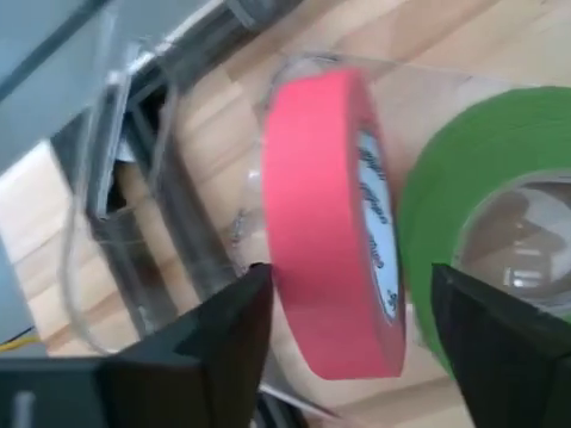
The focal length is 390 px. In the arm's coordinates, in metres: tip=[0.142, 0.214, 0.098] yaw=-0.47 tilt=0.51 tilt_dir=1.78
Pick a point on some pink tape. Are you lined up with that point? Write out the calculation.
Pink tape: pixel (323, 214)
Spot straight below the gripper: (356, 284)
Offset right in the image ≈ -0.005 m
Offset up in the image ≈ 0.020 m
Image right, in the arm's axes = (cos(yaw), sin(yaw)) = (cos(-0.47), sin(-0.47)) = (0.892, -0.453)
Image up, in the arm's axes = (-sin(yaw), cos(yaw)) = (0.453, 0.892)
Move = offset right × image right + offset up × image up = -0.005 × (0.892, -0.453) + 0.020 × (0.453, 0.892) = (0.005, 0.020) m
New position = tip + move = (0.142, 0.214) + (0.005, 0.020) = (0.147, 0.234) m
Length of the move = √(0.005² + 0.020²) = 0.021 m
Lined up (within 0.02 m)? 0.021 ≥ 0.02, so no
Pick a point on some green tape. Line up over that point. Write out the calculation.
Green tape: pixel (532, 130)
Spot straight below the gripper: (356, 284)
Offset right in the image ≈ 0.056 m
Offset up in the image ≈ 0.054 m
Image right, in the arm's axes = (cos(yaw), sin(yaw)) = (cos(-0.47), sin(-0.47)) = (0.892, -0.453)
Image up, in the arm's axes = (-sin(yaw), cos(yaw)) = (0.453, 0.892)
Move = offset right × image right + offset up × image up = 0.056 × (0.892, -0.453) + 0.054 × (0.453, 0.892) = (0.074, 0.023) m
New position = tip + move = (0.142, 0.214) + (0.074, 0.023) = (0.216, 0.237) m
Length of the move = √(0.074² + 0.023²) = 0.077 m
Lined up to begin with (within 0.02 m)? 0.077 ≥ 0.02, so no
